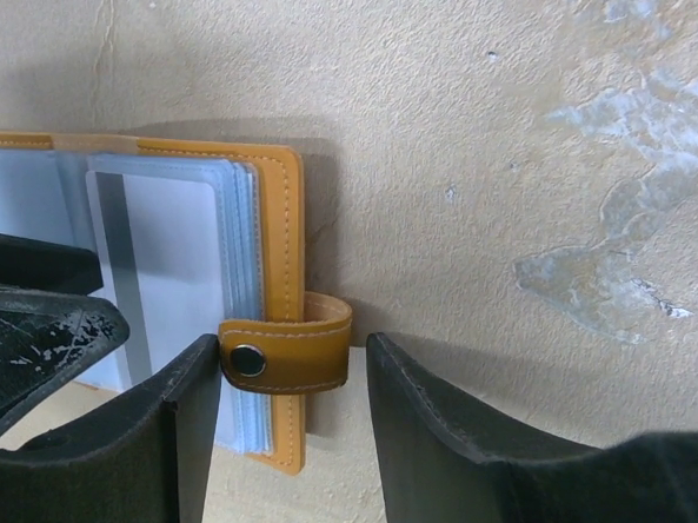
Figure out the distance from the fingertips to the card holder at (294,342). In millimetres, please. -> roughly 16 millimetres
